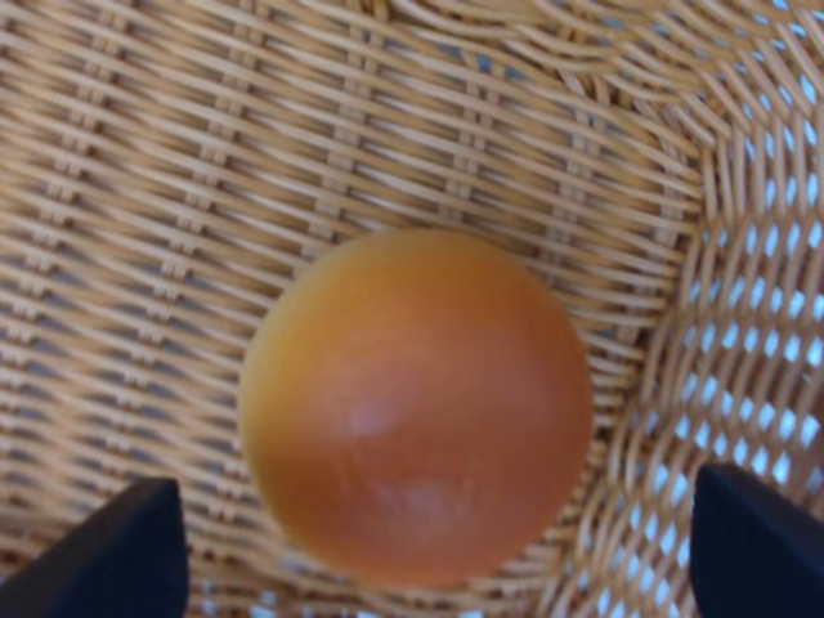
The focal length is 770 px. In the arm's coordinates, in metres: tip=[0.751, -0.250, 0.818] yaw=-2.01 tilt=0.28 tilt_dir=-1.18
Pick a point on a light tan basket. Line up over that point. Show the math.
Light tan basket: pixel (193, 193)
Spot straight below the gripper: (381, 401)
Gap right in the picture ≈ -0.039 m
Gap up in the picture ≈ 0.047 m
Picture right, in the arm's axes = (cos(yaw), sin(yaw)) = (cos(-2.01), sin(-2.01)) = (-0.425, -0.905)
Picture up, in the arm's axes = (-sin(yaw), cos(yaw)) = (0.905, -0.425)
Move = gap right × picture right + gap up × picture up = -0.039 × (-0.425, -0.905) + 0.047 × (0.905, -0.425) = (0.059, 0.015) m
Goal = tip + move = (0.751, -0.250) + (0.059, 0.015) = (0.810, -0.235) m
Length of the move = √(0.059² + 0.015²) = 0.061 m
Lined up before moving (within 0.02 m)? 0.061 ≥ 0.02, so no
